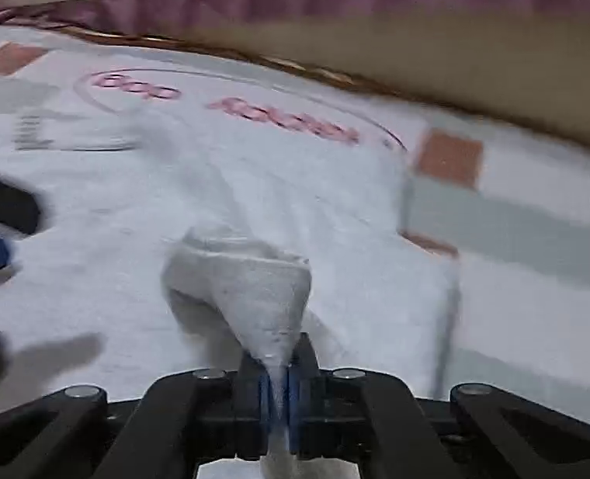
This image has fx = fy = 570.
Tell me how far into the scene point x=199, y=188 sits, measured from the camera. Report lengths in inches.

13.3 in

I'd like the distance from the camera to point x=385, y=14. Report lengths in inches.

17.2 in

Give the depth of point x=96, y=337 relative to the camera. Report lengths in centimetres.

24.6 cm

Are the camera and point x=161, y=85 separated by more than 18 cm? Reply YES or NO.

YES

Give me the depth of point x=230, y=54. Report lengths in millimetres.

514 mm

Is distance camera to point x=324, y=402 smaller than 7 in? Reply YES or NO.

YES

